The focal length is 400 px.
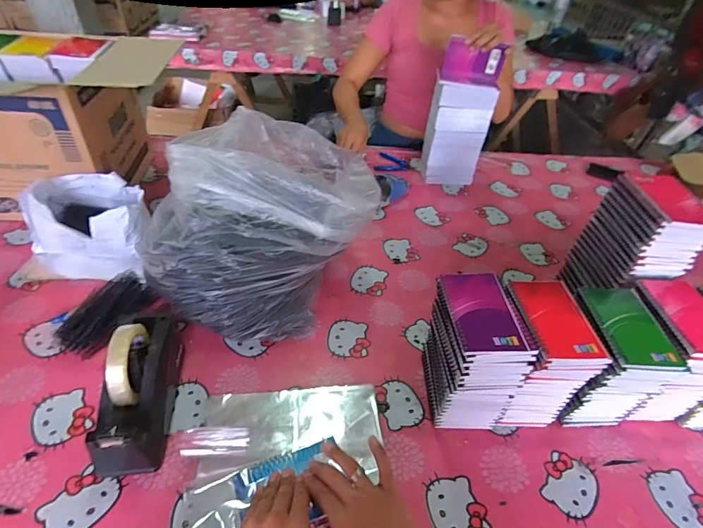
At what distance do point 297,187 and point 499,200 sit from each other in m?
0.706

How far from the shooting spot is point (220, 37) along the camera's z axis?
2.138 m

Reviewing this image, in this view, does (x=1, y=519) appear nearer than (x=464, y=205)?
Yes

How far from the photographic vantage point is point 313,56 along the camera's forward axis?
201.6 centimetres

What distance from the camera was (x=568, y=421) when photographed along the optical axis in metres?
0.634

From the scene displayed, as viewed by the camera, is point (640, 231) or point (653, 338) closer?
point (653, 338)

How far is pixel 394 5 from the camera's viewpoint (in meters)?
1.131

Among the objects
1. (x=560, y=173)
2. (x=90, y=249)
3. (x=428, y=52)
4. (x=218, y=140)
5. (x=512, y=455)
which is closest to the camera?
(x=512, y=455)

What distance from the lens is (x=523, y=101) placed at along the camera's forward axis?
2371mm

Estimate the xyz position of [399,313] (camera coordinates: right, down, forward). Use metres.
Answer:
(0.094, 0.096, 0.778)

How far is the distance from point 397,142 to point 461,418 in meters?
0.964

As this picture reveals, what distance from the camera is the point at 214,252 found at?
2.021 ft

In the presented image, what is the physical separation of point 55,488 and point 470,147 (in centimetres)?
107.1

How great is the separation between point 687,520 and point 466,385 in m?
0.377

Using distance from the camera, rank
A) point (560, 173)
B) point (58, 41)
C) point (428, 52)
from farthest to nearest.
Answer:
point (560, 173) → point (428, 52) → point (58, 41)

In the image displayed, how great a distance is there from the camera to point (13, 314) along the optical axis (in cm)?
70.9

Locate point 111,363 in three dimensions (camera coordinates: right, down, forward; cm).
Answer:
(-30.7, 12.7, 51.3)

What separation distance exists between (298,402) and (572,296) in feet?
1.423

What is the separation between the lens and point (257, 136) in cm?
77.1

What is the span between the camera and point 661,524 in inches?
21.75

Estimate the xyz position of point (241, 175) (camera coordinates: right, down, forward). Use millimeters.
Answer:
(-169, -135, 614)

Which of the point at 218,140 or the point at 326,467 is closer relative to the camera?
the point at 326,467

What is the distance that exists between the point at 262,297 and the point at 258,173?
0.665 ft
